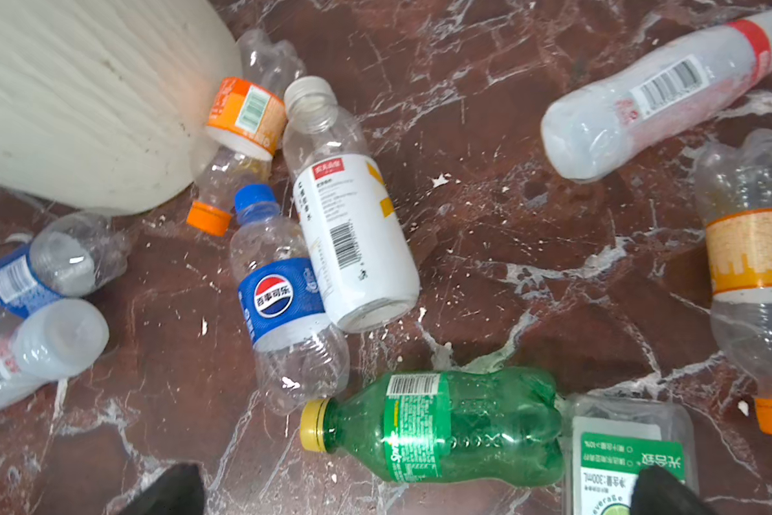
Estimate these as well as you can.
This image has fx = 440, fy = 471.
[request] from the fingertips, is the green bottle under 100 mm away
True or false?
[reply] False
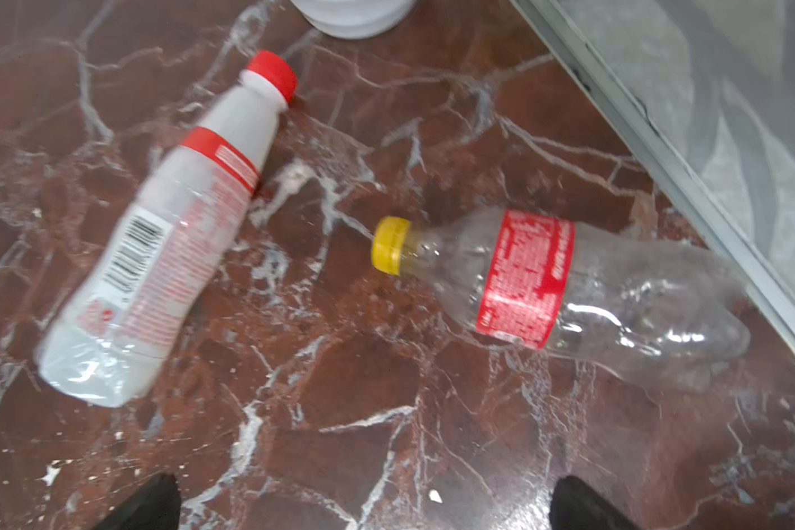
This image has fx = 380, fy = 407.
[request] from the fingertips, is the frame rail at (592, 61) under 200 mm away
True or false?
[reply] False
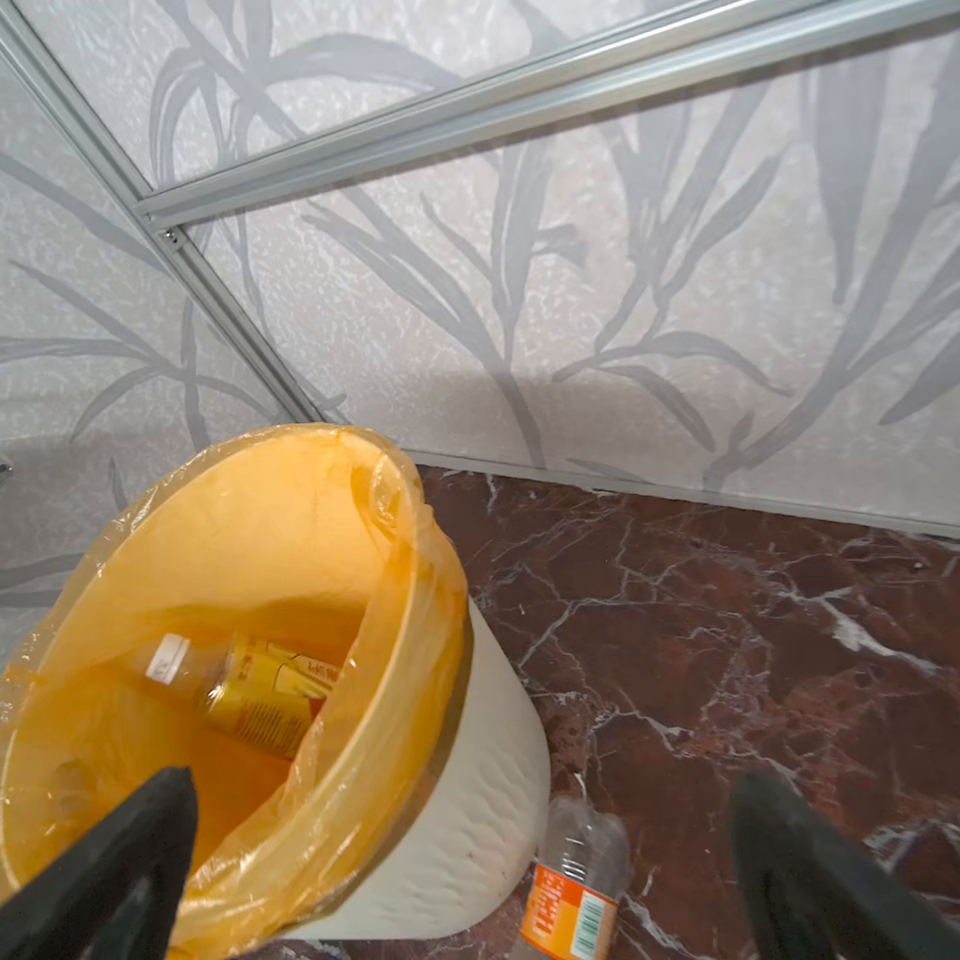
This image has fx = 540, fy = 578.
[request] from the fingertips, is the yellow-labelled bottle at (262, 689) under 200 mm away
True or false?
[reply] False
